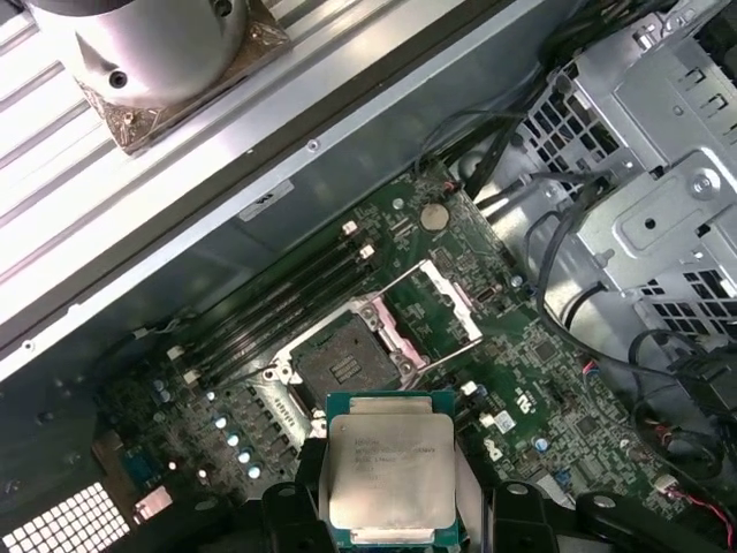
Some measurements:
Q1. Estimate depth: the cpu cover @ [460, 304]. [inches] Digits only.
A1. 10.8

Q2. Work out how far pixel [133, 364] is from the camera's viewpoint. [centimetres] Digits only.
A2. 32.4

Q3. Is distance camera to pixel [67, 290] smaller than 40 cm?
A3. yes

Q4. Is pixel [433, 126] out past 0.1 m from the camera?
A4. yes

